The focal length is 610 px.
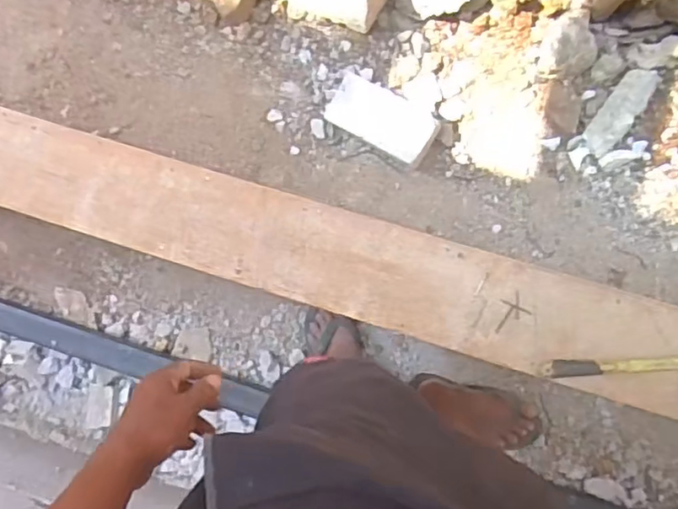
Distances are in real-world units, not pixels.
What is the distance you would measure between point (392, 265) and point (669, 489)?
673mm

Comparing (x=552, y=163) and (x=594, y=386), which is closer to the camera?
(x=594, y=386)

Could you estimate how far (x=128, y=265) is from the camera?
3.972 feet

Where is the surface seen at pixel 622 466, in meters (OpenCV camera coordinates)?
(0.522, 0.390, 1.124)

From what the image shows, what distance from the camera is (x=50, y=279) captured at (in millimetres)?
1235

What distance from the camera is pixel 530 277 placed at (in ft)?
3.22

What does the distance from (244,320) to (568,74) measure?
750 millimetres

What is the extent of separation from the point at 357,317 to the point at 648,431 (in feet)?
1.89

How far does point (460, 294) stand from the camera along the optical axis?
1.01m

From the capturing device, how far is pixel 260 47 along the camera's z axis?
3.738 ft

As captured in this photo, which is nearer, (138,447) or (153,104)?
(138,447)

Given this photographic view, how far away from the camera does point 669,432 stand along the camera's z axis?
1098 mm

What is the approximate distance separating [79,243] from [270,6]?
596 mm

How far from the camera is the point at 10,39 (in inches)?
46.70

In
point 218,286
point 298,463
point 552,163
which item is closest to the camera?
point 298,463

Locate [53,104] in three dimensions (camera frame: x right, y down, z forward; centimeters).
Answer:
(-55.3, -29.0, 118.5)

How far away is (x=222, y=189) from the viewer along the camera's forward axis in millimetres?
1050

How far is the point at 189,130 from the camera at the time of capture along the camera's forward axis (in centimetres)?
117.5

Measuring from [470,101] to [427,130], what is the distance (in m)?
0.11

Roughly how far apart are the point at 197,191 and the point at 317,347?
0.37m

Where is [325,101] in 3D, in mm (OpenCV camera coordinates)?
(-26, -289, 1155)

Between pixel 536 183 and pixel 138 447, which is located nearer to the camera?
pixel 138 447

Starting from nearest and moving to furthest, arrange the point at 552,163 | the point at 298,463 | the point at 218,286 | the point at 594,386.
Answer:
the point at 298,463, the point at 594,386, the point at 552,163, the point at 218,286
